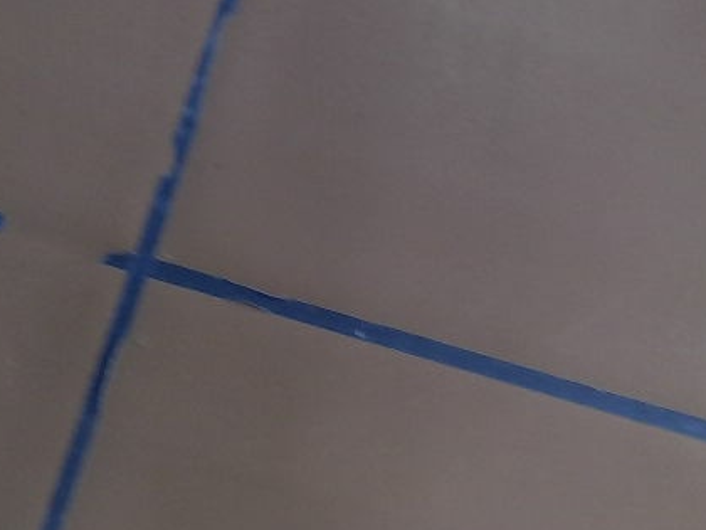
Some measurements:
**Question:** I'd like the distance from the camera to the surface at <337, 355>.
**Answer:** Its depth is about 14.8 inches.

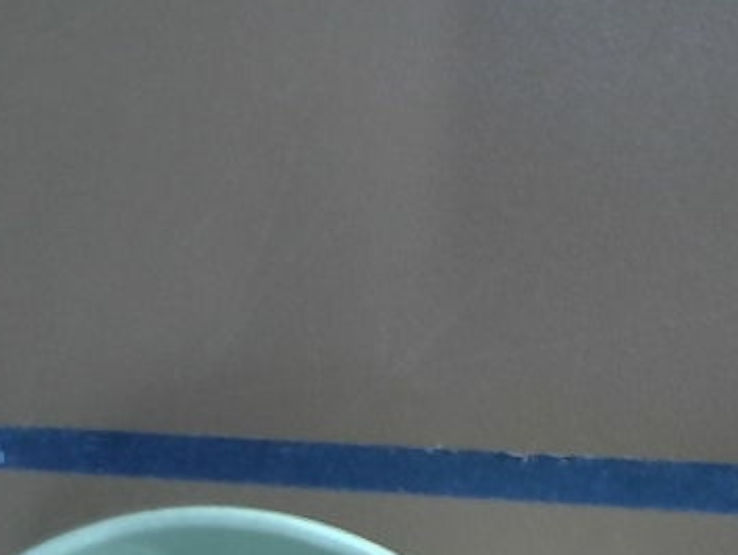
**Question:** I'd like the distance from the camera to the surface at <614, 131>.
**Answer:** Its depth is about 7.8 inches.

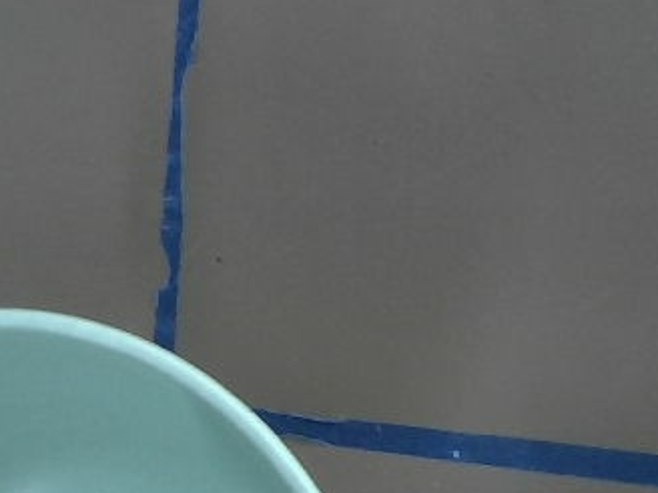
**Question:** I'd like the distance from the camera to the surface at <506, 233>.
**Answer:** Its depth is about 12.1 inches.

